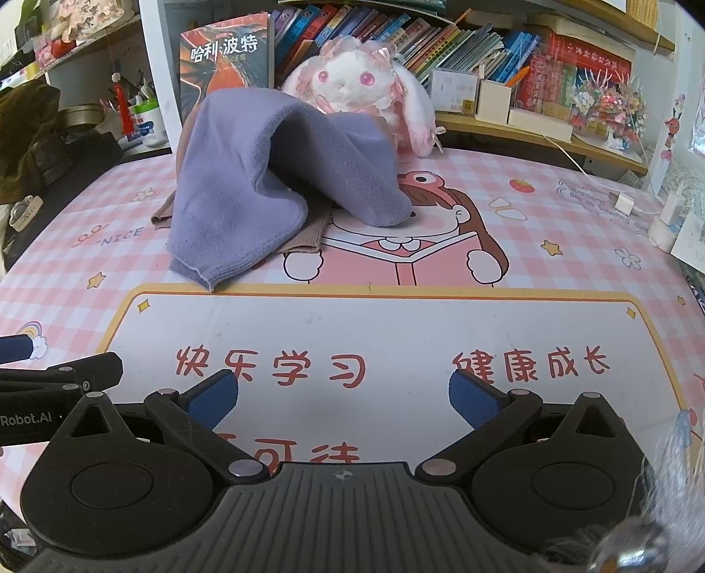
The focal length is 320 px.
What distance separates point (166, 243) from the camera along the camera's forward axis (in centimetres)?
31.7

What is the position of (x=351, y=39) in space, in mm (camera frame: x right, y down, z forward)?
(14, -331, 334)

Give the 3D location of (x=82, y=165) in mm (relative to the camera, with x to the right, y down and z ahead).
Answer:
(-503, -250, 457)

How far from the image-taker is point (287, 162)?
275 mm

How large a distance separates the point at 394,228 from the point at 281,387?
188mm

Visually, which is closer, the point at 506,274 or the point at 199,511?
the point at 199,511

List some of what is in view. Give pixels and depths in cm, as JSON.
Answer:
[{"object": "white plush rabbit", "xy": [361, 88], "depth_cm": 36.1}, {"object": "pink checked mat", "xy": [550, 273], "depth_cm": 26.3}, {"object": "purple knit garment", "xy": [265, 175], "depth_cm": 23.2}, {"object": "brown ribbed garment", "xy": [303, 239], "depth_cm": 29.5}]

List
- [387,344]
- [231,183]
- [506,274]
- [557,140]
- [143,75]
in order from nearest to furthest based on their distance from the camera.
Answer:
[387,344] < [506,274] < [231,183] < [557,140] < [143,75]

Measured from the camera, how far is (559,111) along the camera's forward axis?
0.435 metres

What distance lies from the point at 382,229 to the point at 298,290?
0.108m

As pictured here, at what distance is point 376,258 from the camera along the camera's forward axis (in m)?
0.283

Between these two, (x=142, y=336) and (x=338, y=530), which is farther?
(x=142, y=336)

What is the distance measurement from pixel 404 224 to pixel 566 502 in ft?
0.985

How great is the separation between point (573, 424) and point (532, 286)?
0.224m

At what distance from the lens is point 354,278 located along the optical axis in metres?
0.267

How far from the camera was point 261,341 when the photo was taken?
0.743ft

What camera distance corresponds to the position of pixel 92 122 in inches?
20.03

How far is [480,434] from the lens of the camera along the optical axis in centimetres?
6.6
